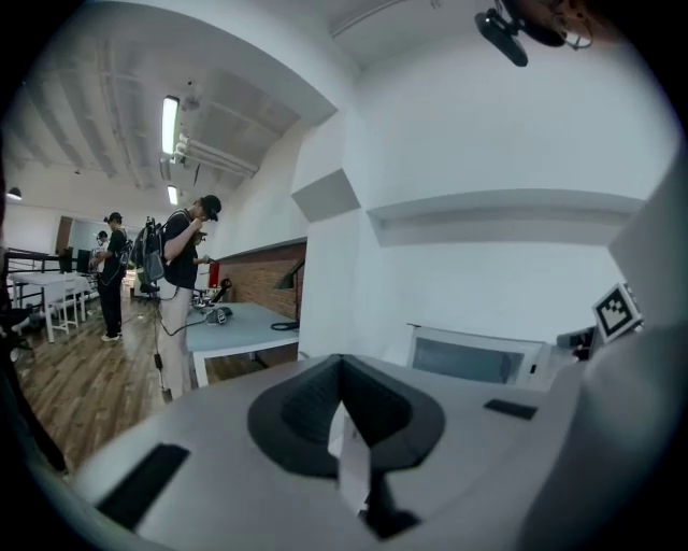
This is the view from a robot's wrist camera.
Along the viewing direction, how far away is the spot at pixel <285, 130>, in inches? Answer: Roughly 67.0 inches
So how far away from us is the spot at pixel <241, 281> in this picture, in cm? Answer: Roughly 229.1 centimeters
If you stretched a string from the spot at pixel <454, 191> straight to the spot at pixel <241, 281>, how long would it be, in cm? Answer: Roughly 271.9 centimeters
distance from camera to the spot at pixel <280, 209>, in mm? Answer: Roughly 1389 millimeters
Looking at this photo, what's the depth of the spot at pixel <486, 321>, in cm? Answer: Roughly 51.8 centimeters
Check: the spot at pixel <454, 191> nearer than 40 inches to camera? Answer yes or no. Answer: Yes
